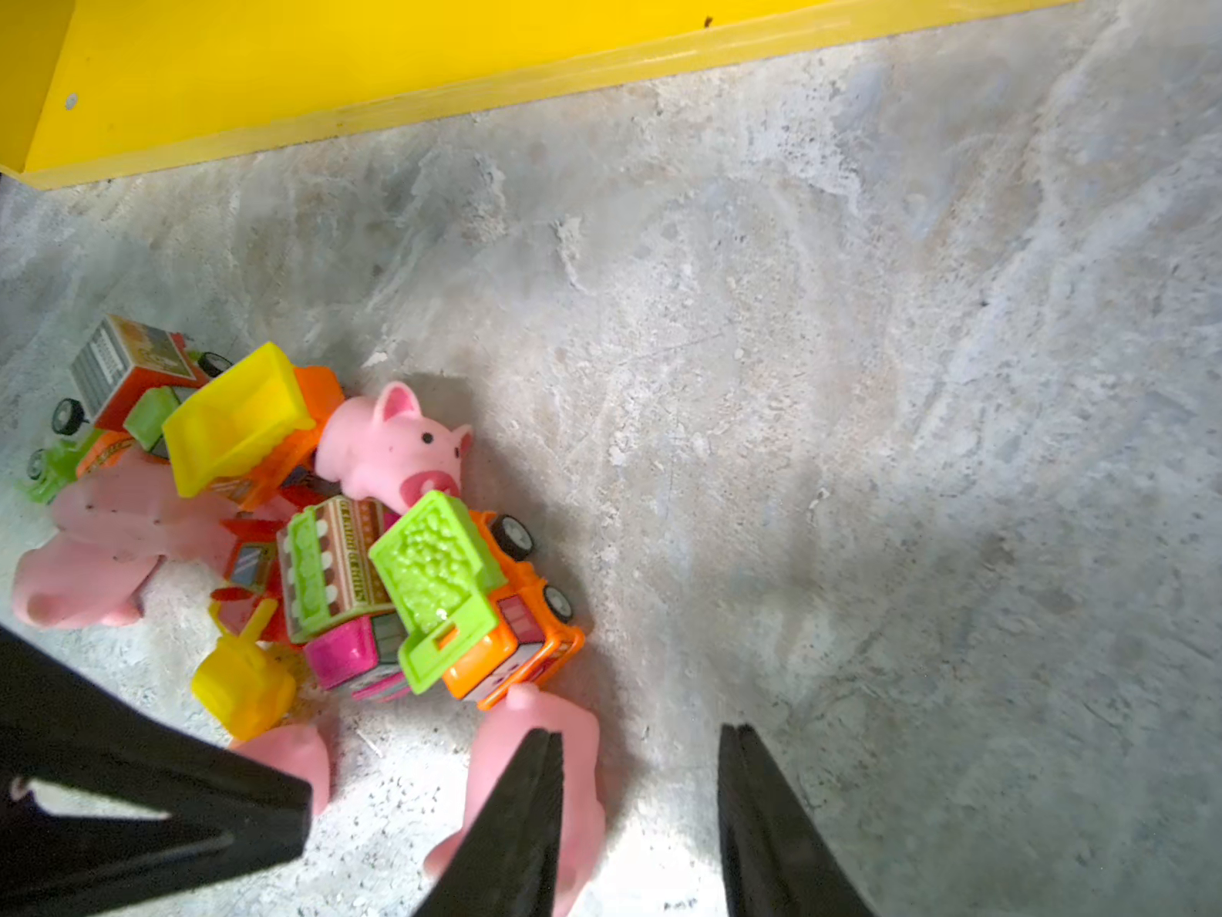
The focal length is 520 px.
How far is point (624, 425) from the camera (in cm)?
14.2
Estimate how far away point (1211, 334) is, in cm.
10.4
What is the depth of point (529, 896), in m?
0.071
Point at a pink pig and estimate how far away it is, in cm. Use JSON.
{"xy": [387, 451], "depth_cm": 13.5}
